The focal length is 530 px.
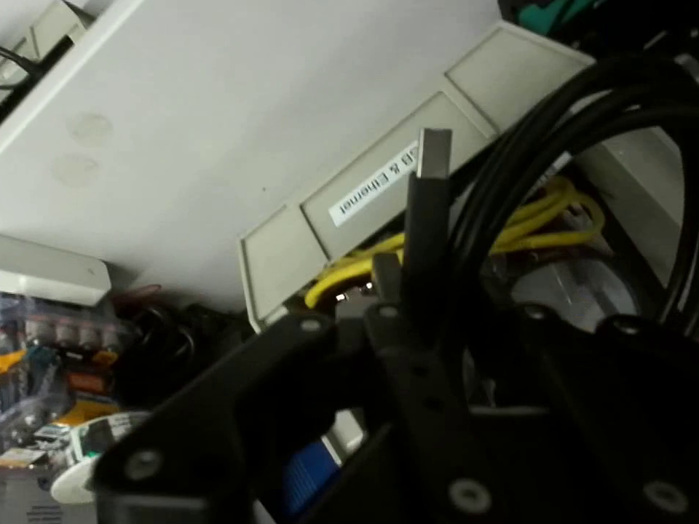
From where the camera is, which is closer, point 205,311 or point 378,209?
point 378,209

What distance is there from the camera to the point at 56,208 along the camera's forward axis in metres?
0.300

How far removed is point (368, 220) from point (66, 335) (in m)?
0.197

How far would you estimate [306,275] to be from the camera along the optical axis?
0.910ft

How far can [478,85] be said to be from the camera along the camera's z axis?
0.889ft

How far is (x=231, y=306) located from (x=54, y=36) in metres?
0.282

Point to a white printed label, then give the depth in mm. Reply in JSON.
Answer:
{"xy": [364, 192], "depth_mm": 283}

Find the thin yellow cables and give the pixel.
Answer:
(540, 236)

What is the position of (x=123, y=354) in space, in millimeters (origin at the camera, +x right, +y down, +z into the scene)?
(-152, 62, 352)

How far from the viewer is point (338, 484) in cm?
7.9

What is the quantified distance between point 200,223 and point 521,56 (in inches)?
8.59

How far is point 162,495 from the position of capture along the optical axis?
7.5cm

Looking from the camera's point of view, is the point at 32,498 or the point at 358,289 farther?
the point at 32,498

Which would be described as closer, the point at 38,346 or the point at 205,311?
the point at 38,346

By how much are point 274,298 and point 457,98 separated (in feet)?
0.458

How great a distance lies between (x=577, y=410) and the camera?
0.088m

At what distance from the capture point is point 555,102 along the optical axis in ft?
0.488

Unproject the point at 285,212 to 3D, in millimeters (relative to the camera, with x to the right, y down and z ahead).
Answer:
(-37, -29, 307)

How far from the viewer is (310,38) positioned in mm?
282
